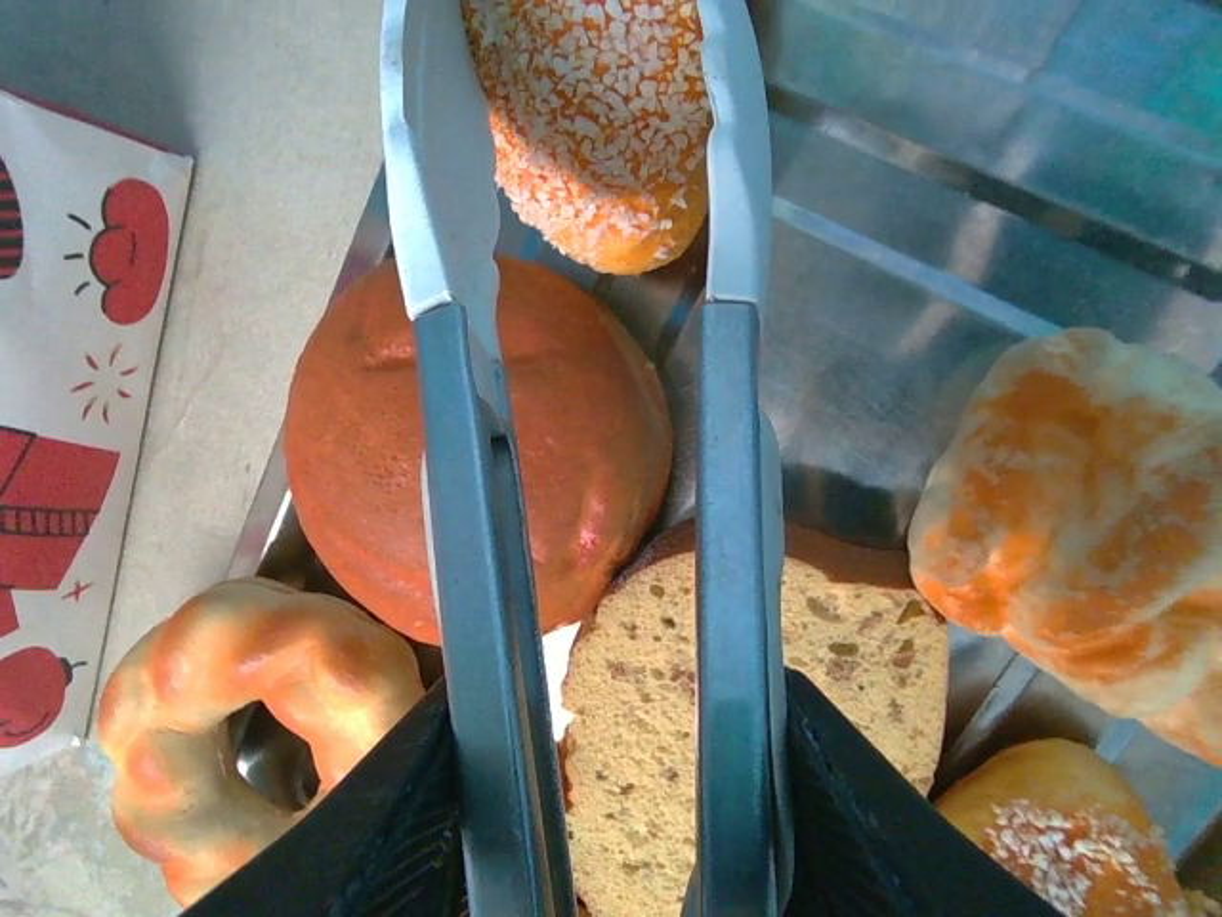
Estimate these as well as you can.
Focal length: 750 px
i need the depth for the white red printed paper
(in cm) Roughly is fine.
20
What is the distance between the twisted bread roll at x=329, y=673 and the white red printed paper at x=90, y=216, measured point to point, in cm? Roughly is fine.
14
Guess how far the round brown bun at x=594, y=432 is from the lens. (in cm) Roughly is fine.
16
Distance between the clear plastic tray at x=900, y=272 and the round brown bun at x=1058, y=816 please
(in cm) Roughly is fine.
11
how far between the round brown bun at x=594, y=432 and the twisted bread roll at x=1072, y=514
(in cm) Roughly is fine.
9
